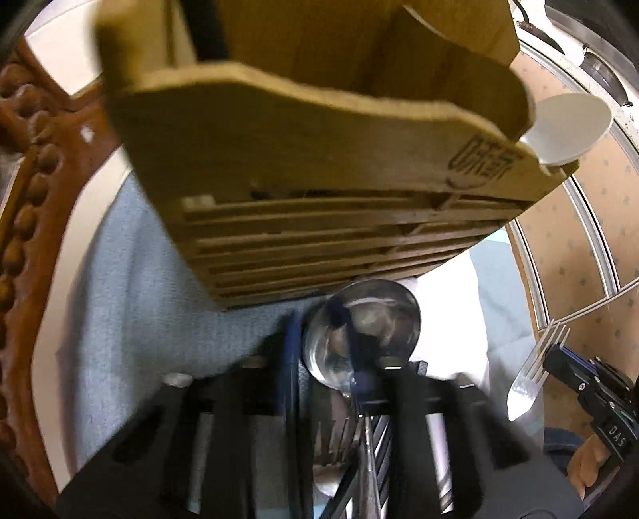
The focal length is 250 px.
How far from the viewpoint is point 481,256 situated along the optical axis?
0.638ft

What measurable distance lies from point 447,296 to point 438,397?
0.406 ft

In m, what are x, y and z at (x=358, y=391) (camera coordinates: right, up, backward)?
(0.013, -0.046, -0.072)

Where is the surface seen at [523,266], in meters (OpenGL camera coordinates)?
(0.257, -0.015, -0.232)

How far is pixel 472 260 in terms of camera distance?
190mm

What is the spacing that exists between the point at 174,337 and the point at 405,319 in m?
0.130

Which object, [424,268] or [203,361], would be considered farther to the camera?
[424,268]

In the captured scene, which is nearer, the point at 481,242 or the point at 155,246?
the point at 155,246

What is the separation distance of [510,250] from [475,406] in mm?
229

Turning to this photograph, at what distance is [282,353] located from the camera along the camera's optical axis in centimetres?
9.1

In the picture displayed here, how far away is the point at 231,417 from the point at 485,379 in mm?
188

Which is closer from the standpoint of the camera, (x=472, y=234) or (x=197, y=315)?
(x=472, y=234)

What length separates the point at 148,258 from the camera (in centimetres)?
12.1

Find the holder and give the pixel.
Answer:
(320, 160)

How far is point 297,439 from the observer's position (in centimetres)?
10.5

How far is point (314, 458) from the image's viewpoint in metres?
0.101

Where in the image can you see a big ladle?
(364, 323)

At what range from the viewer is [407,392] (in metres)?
0.065

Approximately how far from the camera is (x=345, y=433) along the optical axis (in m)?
0.107
